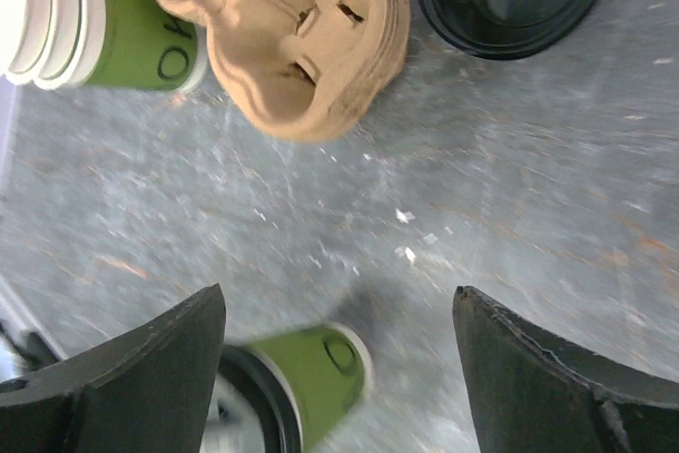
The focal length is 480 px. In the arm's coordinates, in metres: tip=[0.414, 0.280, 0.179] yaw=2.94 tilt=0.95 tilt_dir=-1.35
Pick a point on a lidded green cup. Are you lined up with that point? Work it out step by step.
Lidded green cup: pixel (313, 380)
Where the gripper would land if it went straight down: (470, 258)
Gap right in the image ≈ -0.067 m
Gap up in the image ≈ -0.065 m
Image right, in the arm's axes = (cos(yaw), sin(yaw)) = (cos(2.94), sin(2.94)) = (-0.980, 0.200)
Image up, in the arm's axes = (-sin(yaw), cos(yaw)) = (-0.200, -0.980)
Move = gap right · image right + gap up · image up = -0.067 · (-0.980, 0.200) + (-0.065) · (-0.200, -0.980) = (0.079, 0.050) m
Target = tip + move = (0.414, 0.280) + (0.079, 0.050) = (0.493, 0.330) m
Length of the move = √(0.079² + 0.050²) = 0.093 m
Lined up (within 0.02 m)? 0.093 ≥ 0.02, so no
